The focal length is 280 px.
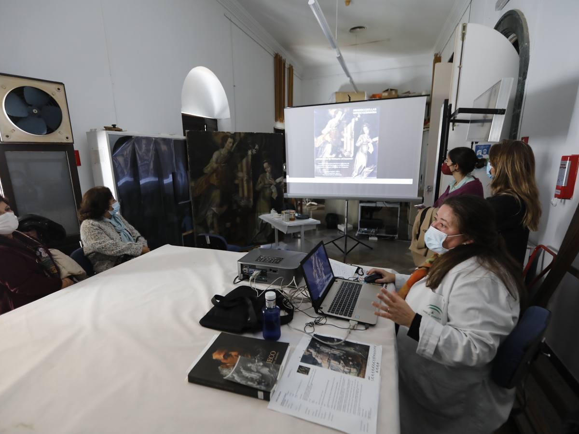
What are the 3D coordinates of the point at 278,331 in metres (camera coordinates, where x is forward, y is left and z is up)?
(1.04, 0.04, -0.43)

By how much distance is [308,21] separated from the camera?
4.95m

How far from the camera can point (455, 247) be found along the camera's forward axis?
3.63ft

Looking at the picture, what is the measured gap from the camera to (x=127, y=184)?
278 centimetres

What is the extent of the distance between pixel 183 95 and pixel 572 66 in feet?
14.0

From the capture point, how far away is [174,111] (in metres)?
3.62

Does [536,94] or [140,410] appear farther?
[536,94]

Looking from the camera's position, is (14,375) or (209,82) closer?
(14,375)

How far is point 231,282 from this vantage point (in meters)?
1.54

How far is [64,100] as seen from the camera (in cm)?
228

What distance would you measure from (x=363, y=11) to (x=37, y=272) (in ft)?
18.0

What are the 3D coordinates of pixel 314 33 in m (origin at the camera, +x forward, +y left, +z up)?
(5.48, -0.48, 3.57)

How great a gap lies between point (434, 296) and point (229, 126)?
14.9ft

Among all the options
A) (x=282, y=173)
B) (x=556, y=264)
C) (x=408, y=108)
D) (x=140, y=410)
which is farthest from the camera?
(x=282, y=173)

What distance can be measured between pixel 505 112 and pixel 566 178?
1.91ft

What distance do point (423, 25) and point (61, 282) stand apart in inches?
260

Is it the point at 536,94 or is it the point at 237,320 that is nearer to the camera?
the point at 237,320

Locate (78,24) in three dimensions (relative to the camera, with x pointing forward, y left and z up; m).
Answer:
(2.42, 1.91, 1.74)

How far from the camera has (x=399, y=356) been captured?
1.17 meters

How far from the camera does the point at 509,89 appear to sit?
78.5 inches

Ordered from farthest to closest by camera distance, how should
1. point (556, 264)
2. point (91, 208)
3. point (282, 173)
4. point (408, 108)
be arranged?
1. point (282, 173)
2. point (408, 108)
3. point (91, 208)
4. point (556, 264)

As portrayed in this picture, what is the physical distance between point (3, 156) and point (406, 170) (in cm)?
370

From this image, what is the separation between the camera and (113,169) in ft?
8.37
